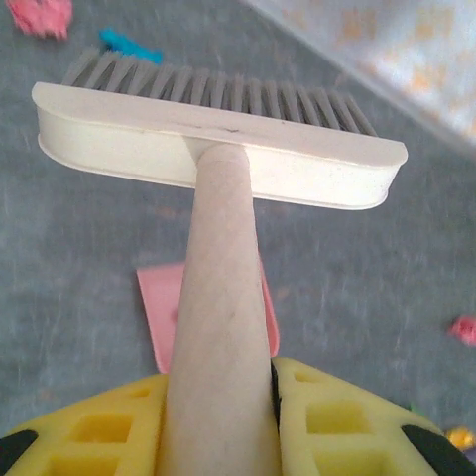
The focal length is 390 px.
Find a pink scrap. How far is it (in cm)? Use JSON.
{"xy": [36, 17], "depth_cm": 37.3}
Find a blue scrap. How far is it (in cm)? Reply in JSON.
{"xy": [117, 42], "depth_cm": 41.5}
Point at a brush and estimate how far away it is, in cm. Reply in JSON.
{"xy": [239, 139], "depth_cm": 14.6}
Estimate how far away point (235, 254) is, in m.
0.102
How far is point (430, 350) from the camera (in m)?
0.549
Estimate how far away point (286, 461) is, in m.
0.061
